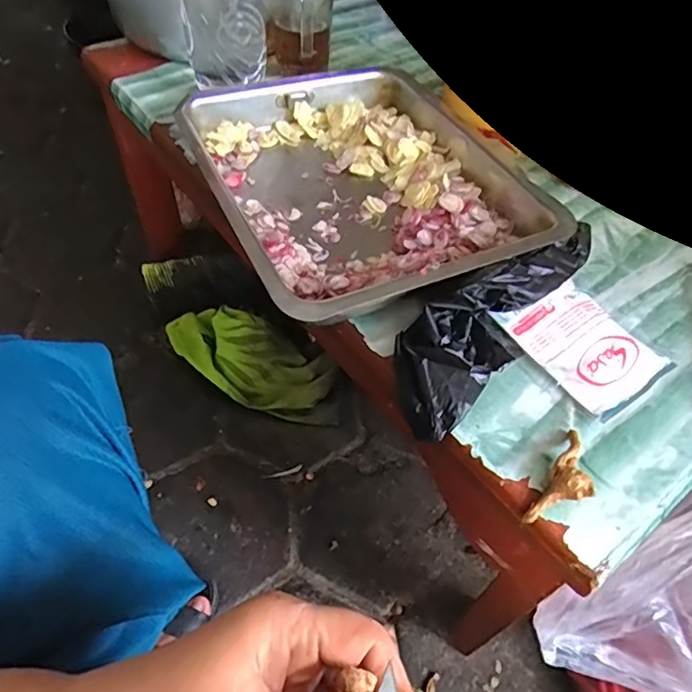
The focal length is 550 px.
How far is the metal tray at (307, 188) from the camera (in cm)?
51.8
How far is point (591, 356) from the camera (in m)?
0.420
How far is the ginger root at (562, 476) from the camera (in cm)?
36.0
